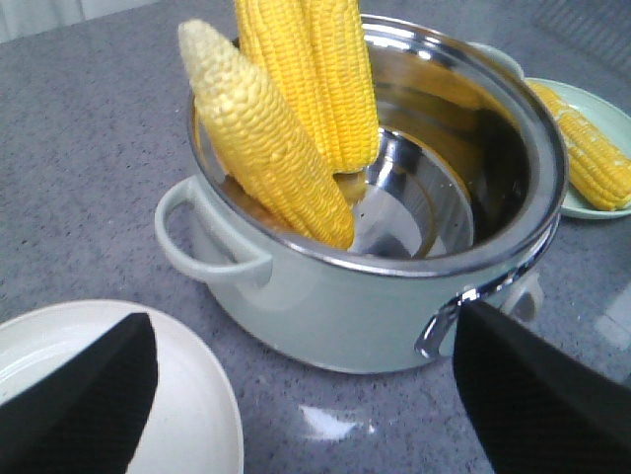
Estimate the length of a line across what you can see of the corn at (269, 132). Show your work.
Actual size ≈ 4.6 cm
Opposite edges: (223, 163), (295, 115)
Apparent size = √((295 − 223)² + (163 − 115)²) = 87 px
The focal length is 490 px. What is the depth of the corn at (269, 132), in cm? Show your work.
Depth = focal length × actual size / apparent size = 490 × 4.6 / 87 = 25.9 cm
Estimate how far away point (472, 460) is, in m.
0.317
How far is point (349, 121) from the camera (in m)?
0.358
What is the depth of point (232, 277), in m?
0.246
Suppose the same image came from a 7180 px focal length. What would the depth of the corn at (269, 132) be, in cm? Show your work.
Depth = focal length × actual size / apparent size = 7180 × 4.6 / 87 = 379.6 cm
